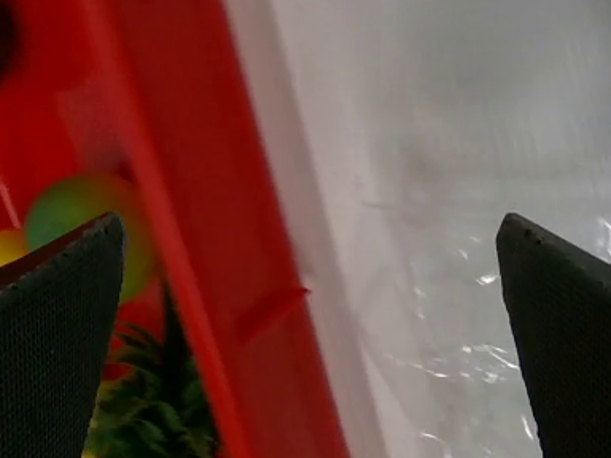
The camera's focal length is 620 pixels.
The real-world distance between the spot at pixel (462, 223) and the spot at pixel (182, 248) is approximately 11.3 cm.
The camera is separated from the spot at pixel (314, 401) by 30.2 cm.
The distance from the camera to the spot at pixel (182, 248) comes out to 23.6 cm.
The straight-line distance between the spot at pixel (249, 196) and the spot at pixel (293, 54) is 6.7 cm.
The estimated depth of the spot at pixel (249, 196) from the camera is 27.1 cm.
Along the camera's viewing axis, the spot at pixel (462, 223) is 25.3 cm out.
The straight-line distance between the spot at pixel (233, 339) and the spot at pixel (314, 401) is 6.9 cm.
